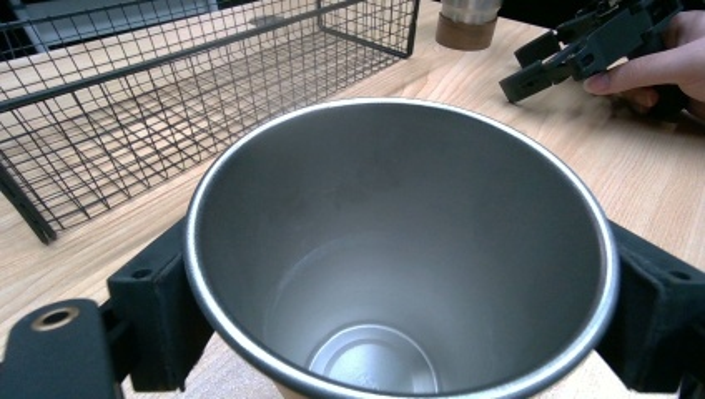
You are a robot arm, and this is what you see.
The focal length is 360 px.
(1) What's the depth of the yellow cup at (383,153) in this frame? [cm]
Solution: No yellow cup in view, so I can't say.
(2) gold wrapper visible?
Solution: nope
